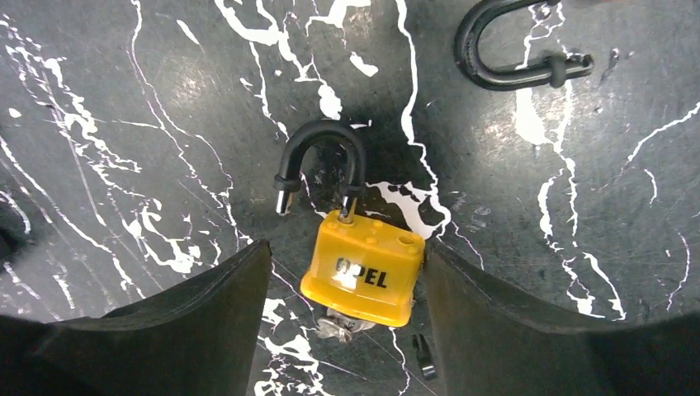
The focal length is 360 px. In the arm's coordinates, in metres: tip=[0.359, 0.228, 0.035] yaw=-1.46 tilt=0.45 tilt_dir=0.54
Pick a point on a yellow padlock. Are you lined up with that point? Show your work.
Yellow padlock: pixel (364, 269)
Going straight down, the gripper lands at: (331, 243)
Error right in the picture ≈ 0.015 m
Error up in the picture ≈ -0.006 m
Picture right, in the arm's axes = (cos(yaw), sin(yaw)) = (cos(-1.46), sin(-1.46)) = (0.111, -0.994)
Picture up, in the arm's axes = (-sin(yaw), cos(yaw)) = (0.994, 0.111)
Move = error right · picture right + error up · picture up = 0.015 · (0.111, -0.994) + (-0.006) · (0.994, 0.111) = (-0.004, -0.016) m
New position = tip + move = (0.359, 0.228) + (-0.004, -0.016) = (0.355, 0.212) m
Length of the move = √((-0.004)² + (-0.016)²) = 0.016 m
Lined up (within 0.02 m)? 0.016 < 0.02, so yes
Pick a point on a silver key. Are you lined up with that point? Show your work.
Silver key: pixel (342, 325)
Going straight down, the gripper lands at: (331, 243)
Error right in the picture ≈ 0.004 m
Error up in the picture ≈ -0.050 m
Picture right, in the arm's axes = (cos(yaw), sin(yaw)) = (cos(-1.46), sin(-1.46)) = (0.111, -0.994)
Picture up, in the arm's axes = (-sin(yaw), cos(yaw)) = (0.994, 0.111)
Move = error right · picture right + error up · picture up = 0.004 · (0.111, -0.994) + (-0.050) · (0.994, 0.111) = (-0.049, -0.010) m
New position = tip + move = (0.359, 0.228) + (-0.049, -0.010) = (0.310, 0.218) m
Length of the move = √((-0.049)² + (-0.010)²) = 0.050 m
Lined up (within 0.02 m)? 0.050 ≥ 0.02, so no
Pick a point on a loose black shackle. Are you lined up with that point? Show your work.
Loose black shackle: pixel (513, 79)
Going straight down, the gripper lands at: (331, 243)
Error right in the picture ≈ 0.063 m
Error up in the picture ≈ 0.065 m
Picture right, in the arm's axes = (cos(yaw), sin(yaw)) = (cos(-1.46), sin(-1.46)) = (0.111, -0.994)
Picture up, in the arm's axes = (-sin(yaw), cos(yaw)) = (0.994, 0.111)
Move = error right · picture right + error up · picture up = 0.063 · (0.111, -0.994) + 0.065 · (0.994, 0.111) = (0.072, -0.055) m
New position = tip + move = (0.359, 0.228) + (0.072, -0.055) = (0.431, 0.173) m
Length of the move = √(0.072² + (-0.055)²) = 0.091 m
Lined up (within 0.02 m)? 0.091 ≥ 0.02, so no
